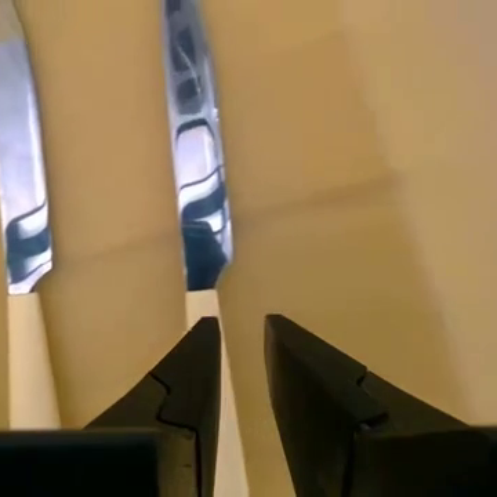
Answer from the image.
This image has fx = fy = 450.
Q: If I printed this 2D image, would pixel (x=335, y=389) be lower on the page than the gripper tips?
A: yes
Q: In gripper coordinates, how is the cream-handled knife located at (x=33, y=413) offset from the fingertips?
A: 2.6 inches left, 1.9 inches down, 1.1 inches forward
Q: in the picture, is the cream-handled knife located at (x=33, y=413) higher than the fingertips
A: no
